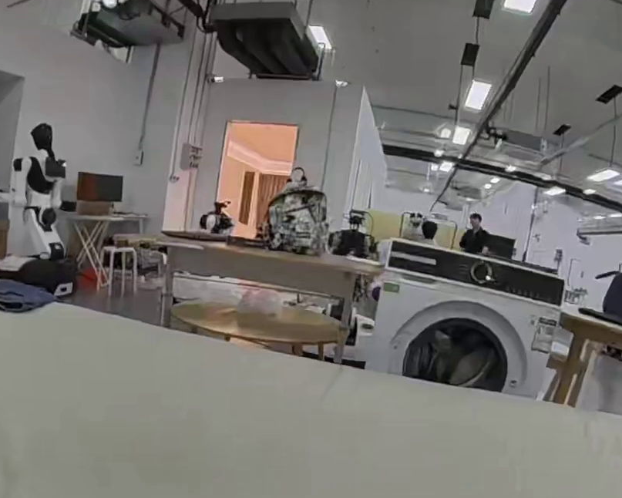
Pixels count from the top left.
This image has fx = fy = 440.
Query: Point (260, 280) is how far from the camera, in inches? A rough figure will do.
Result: 64 in
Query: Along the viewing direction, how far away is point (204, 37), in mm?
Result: 6290 mm
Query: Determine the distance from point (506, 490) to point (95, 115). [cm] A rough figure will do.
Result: 629 cm
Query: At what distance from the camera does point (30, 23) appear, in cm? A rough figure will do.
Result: 413 cm
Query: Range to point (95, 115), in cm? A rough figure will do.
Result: 545 cm
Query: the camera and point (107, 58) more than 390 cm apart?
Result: yep
